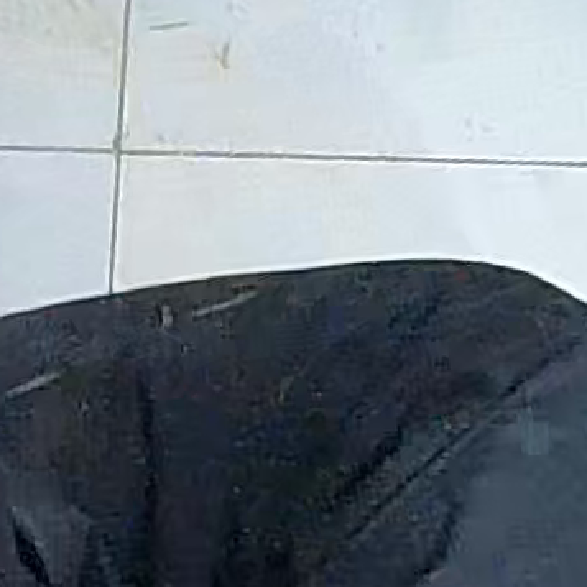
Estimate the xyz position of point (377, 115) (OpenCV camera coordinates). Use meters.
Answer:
(0.062, -0.132, 0.770)

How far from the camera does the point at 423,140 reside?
0.761m

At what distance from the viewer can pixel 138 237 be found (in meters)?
0.723

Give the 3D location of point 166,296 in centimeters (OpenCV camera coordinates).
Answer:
(-7.6, 0.2, 61.6)

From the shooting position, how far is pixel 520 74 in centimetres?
80.3

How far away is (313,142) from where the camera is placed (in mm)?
757

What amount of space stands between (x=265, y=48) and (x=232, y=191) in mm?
132

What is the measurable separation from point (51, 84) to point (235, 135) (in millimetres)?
149

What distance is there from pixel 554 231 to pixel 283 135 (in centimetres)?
19.9

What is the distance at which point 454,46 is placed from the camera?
31.85 inches

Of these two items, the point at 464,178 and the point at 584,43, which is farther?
the point at 584,43

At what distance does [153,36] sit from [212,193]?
0.480 feet

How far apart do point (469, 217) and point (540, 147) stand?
8.7 centimetres

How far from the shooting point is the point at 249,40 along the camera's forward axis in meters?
0.791

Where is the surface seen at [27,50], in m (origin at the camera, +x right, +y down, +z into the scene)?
(-0.207, -0.189, 0.768)

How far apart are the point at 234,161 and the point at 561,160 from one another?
234 millimetres

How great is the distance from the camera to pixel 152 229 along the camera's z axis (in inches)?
28.53

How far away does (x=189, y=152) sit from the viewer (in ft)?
2.455

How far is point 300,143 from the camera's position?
0.757 meters
